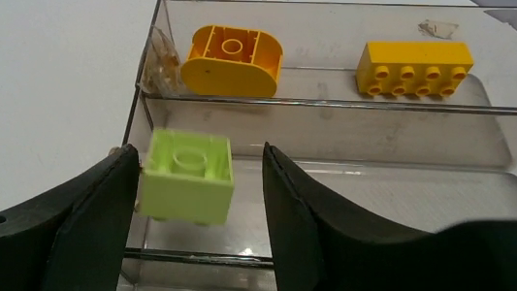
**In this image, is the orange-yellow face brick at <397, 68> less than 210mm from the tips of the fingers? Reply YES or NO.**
YES.

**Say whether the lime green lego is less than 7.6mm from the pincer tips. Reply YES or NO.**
NO.

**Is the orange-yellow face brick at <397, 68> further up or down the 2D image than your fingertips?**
Up.

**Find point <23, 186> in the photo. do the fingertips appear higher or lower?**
Higher.

